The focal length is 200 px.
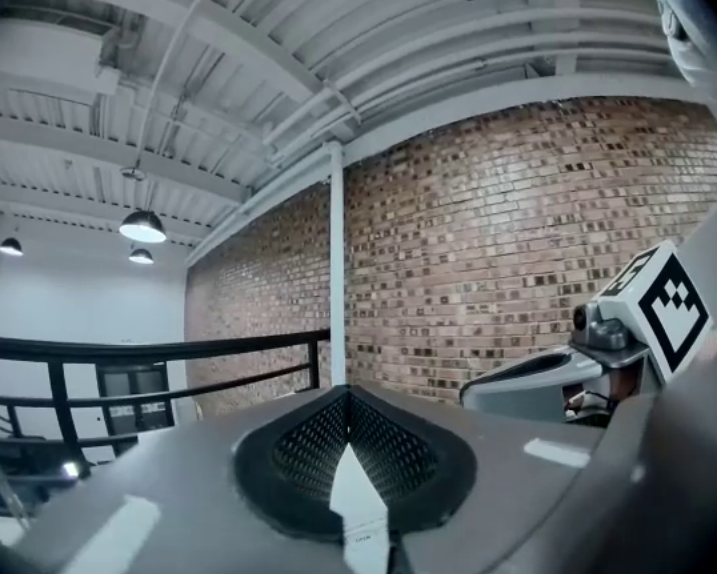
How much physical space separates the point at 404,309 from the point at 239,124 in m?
2.12

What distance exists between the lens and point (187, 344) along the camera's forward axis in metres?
0.70

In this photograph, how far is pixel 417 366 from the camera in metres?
1.16

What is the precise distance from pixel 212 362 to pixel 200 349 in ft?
9.89

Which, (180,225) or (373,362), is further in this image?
(180,225)

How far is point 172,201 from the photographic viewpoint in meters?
2.44

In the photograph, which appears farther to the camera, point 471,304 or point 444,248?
point 444,248

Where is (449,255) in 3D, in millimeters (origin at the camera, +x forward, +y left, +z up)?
(1121, -534, 187)

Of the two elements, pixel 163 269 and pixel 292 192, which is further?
pixel 163 269

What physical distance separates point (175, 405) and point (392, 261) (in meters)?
5.88

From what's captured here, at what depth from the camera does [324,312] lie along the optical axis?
159.6 centimetres

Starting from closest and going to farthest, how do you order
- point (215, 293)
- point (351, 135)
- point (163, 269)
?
point (351, 135), point (215, 293), point (163, 269)

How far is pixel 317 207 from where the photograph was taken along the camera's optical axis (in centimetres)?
175.4

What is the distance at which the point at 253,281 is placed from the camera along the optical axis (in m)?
2.24

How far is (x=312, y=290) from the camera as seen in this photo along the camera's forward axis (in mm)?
1688

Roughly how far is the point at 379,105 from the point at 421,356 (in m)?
2.17

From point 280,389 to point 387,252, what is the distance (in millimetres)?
1674

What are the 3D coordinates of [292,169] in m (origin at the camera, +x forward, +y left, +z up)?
(1.760, 0.638, 1.158)

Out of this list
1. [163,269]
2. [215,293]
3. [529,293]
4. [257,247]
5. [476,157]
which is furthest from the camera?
[163,269]

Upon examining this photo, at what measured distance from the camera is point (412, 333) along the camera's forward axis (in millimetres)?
1197

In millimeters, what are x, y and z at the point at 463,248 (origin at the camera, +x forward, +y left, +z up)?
(1081, -601, 222)

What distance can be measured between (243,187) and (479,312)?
316.5cm

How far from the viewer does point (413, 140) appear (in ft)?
4.24
